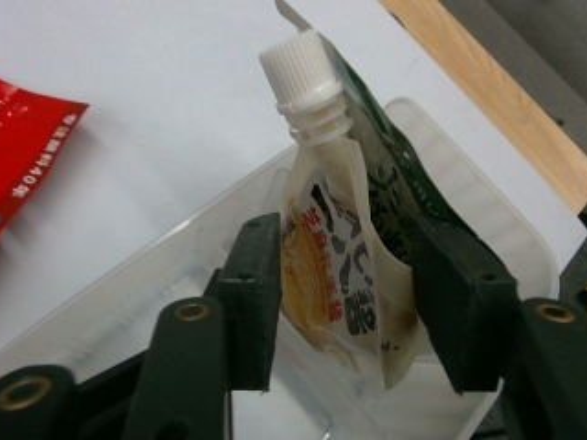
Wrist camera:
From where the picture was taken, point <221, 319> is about 7 cm away.
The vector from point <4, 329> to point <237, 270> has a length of 19 cm.
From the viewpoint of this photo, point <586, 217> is 108 cm away.
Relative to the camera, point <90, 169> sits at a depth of 24 cm.
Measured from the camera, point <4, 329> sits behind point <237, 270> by 13 cm.
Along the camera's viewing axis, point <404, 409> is 20 cm out.
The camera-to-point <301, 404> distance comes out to 22 cm.
